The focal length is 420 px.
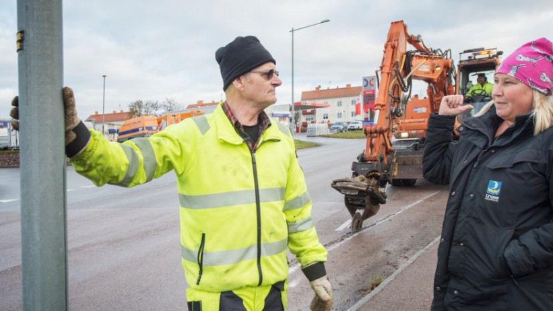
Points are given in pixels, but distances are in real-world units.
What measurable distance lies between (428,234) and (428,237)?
8.2 inches

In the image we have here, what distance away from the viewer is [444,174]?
2.65 m

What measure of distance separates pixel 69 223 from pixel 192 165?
769cm

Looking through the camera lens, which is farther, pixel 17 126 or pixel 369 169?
pixel 369 169

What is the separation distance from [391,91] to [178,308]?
5718mm

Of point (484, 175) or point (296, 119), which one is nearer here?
point (484, 175)

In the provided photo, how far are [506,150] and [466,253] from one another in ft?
1.82

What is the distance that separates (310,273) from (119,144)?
1.19m

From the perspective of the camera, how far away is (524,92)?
211 cm

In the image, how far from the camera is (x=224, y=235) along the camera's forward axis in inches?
76.3

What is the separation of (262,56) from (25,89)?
1.14 metres

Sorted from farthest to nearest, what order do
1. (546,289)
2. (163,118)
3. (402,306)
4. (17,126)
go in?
(163,118), (402,306), (546,289), (17,126)

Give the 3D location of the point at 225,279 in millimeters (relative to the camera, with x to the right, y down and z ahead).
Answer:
(-228, 561, 1917)

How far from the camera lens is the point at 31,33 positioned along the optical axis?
1.37 metres

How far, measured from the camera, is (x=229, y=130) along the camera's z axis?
207 cm

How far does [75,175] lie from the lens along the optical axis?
18.6 metres

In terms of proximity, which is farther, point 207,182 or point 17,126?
point 207,182

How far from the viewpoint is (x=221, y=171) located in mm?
1976

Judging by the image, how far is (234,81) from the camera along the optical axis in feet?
7.29

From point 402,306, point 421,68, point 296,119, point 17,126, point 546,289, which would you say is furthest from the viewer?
point 296,119

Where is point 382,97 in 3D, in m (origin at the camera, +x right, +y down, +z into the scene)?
(2.02, -1.10, 7.85)

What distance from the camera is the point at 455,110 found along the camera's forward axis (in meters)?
2.66

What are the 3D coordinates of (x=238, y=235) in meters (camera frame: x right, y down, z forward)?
(-0.18, 0.37, 1.96)
